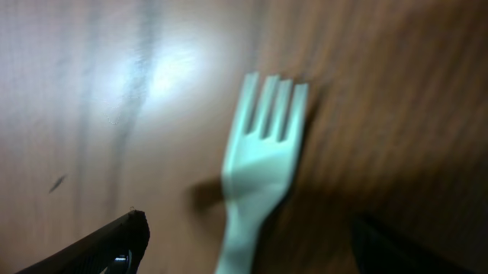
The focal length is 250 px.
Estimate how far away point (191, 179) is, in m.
0.108
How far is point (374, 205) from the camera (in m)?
0.095
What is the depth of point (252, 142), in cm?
9.4
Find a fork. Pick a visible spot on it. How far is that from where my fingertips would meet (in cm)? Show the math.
Where the fingertips would meet: pixel (243, 224), depth ≈ 9.5 cm
Fork: pixel (264, 138), depth ≈ 9.3 cm
Forward = object depth − fingertip depth = 9.3 − 9.5 = -0.2 cm
Right of the fingertips ≈ 0.8 cm
Down from the fingertips ≈ -3.3 cm
Distance = √(forward² + right² + down²) = √((-0.2)² + 0.8² + (-3.3)²) = 3.4 cm
